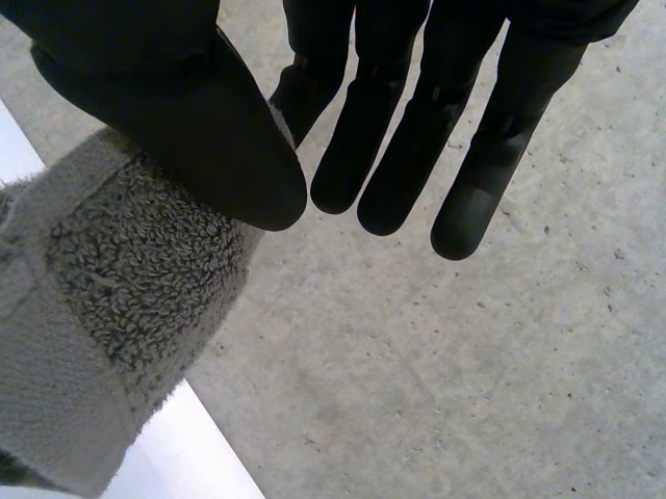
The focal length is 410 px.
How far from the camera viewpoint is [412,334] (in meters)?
0.630

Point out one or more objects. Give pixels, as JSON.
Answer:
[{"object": "towel", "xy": [114, 300]}]

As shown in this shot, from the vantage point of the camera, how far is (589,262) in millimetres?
610

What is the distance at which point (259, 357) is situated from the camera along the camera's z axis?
65.4 cm

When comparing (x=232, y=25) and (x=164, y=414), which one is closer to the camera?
(x=164, y=414)

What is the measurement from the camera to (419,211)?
644 millimetres

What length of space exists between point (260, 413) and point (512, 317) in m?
0.416

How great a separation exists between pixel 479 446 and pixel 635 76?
2.010ft

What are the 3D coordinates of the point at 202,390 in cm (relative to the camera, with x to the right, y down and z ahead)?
(-20.5, 23.3, 65.9)

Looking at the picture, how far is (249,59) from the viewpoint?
696 millimetres

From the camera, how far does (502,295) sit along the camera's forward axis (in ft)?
2.035

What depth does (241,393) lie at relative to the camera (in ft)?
2.140

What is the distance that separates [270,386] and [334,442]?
13.2 centimetres

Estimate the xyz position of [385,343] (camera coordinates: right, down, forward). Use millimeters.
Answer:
(87, 151, 634)

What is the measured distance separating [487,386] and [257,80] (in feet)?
2.013

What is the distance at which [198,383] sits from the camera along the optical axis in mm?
661
